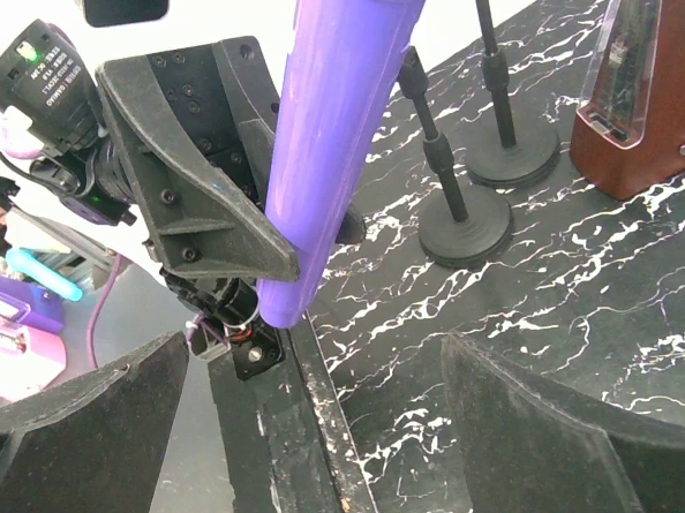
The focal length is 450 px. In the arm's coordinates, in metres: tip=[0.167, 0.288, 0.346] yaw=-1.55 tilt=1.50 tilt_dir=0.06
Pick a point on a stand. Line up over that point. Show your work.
Stand: pixel (466, 225)
Spot straight below the gripper: (486, 505)
Gap right in the picture ≈ 0.042 m, ignoring height (the point only appears left of the landing spot because of the viewpoint)
Gap up in the picture ≈ 0.287 m
Picture right, in the arm's axes = (cos(yaw), sin(yaw)) = (cos(-1.55), sin(-1.55)) = (0.021, -1.000)
Picture up, in the arm's axes = (-sin(yaw), cos(yaw)) = (1.000, 0.021)
Move = gap right × picture right + gap up × picture up = 0.042 × (0.021, -1.000) + 0.287 × (1.000, 0.021) = (0.288, -0.036) m
Goal = tip + move = (0.167, 0.288) + (0.288, -0.036) = (0.455, 0.252) m
Distance to move = √(0.288² + (-0.036)²) = 0.290 m
Lined up to begin with (within 0.02 m)? 0.290 ≥ 0.02, so no
